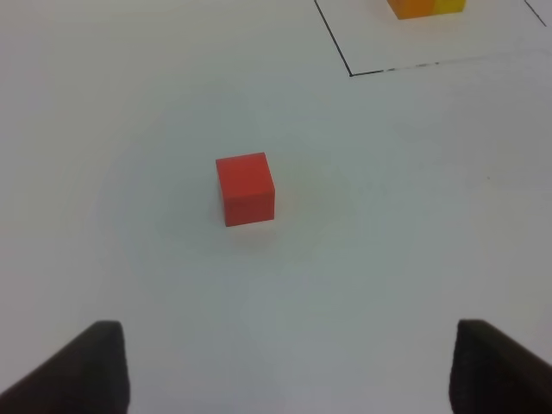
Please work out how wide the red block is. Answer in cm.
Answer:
Roughly 4.0 cm.
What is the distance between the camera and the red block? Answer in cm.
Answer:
Roughly 40.8 cm.
